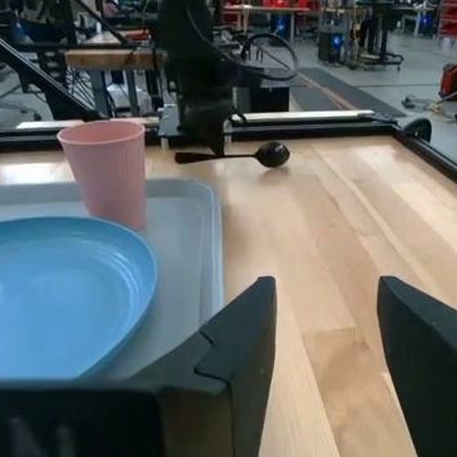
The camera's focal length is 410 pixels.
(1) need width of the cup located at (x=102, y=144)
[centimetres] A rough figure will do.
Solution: Roughly 6 cm
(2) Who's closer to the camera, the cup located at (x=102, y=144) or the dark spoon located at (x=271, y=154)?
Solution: The cup
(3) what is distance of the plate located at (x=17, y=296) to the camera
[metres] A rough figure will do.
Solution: Roughly 0.34 m
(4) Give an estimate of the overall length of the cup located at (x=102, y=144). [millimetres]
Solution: Roughly 104 mm
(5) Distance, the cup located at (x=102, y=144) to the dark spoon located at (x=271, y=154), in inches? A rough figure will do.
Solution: Roughly 11 in
